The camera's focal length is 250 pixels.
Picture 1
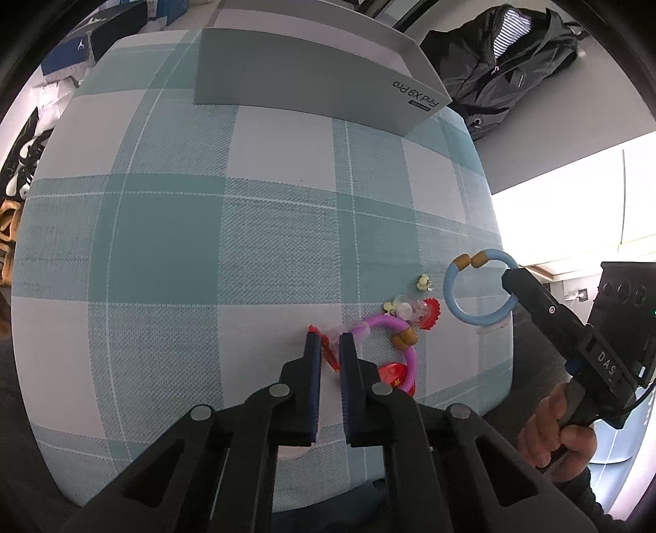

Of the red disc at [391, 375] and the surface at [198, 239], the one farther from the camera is the red disc at [391, 375].
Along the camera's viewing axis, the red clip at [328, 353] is 136 mm out.
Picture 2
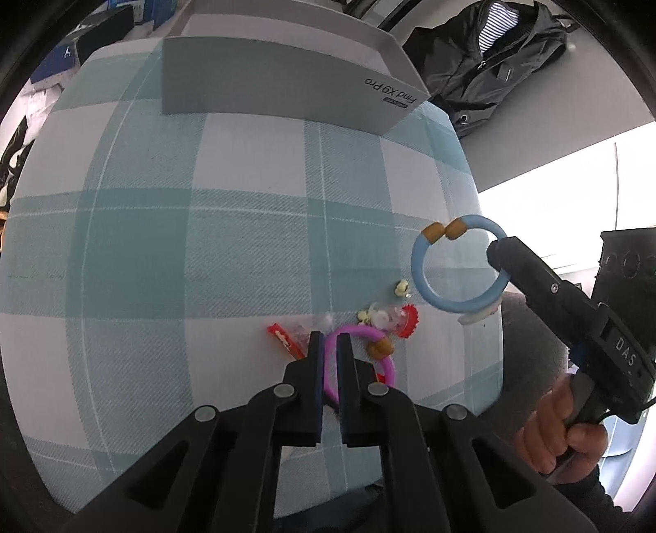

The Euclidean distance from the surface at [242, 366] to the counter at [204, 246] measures 65 mm.
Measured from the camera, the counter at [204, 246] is 119 mm away.
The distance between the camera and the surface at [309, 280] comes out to 145 mm.
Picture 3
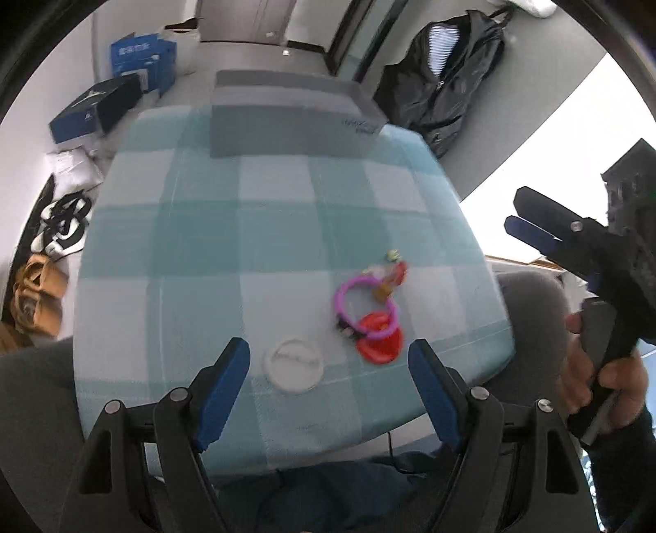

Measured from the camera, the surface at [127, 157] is 178 mm away.
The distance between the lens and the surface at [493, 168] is 399 mm.
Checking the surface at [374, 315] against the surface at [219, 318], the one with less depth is the surface at [219, 318].
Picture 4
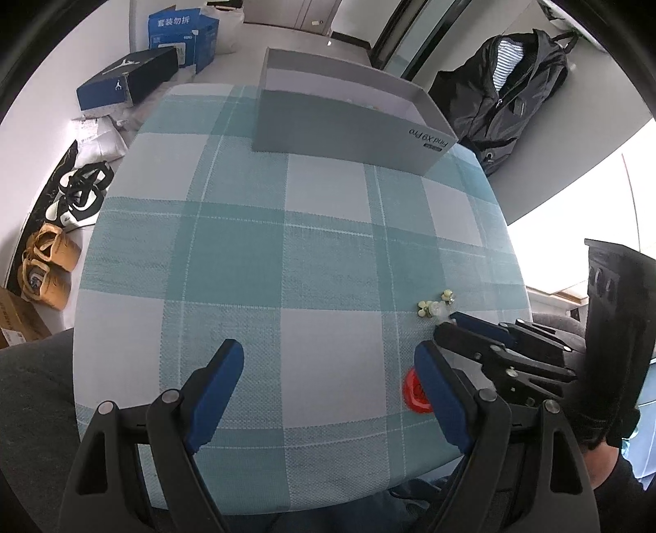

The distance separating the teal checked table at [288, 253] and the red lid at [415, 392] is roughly 131 mm.
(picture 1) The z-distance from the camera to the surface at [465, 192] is 229 mm.
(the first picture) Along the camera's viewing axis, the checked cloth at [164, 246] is 107 mm out.
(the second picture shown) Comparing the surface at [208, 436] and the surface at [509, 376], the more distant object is the surface at [509, 376].
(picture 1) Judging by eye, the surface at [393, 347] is 160 mm from the camera.
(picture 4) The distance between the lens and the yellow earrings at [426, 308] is 185 mm.
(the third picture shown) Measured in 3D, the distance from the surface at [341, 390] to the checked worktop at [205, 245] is 150 mm.
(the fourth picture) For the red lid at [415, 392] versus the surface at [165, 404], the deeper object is the red lid at [415, 392].
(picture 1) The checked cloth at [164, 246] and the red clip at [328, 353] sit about 104 mm from each other.
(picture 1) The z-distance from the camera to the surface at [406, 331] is 150 mm.
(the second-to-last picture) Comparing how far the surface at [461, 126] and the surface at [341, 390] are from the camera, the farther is the surface at [461, 126].
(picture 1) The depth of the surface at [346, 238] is 155 mm.
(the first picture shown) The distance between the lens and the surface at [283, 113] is 148 mm.
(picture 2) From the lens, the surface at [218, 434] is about 59 mm away.
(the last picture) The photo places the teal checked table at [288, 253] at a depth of 166 mm.
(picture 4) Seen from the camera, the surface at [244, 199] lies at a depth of 168 mm.
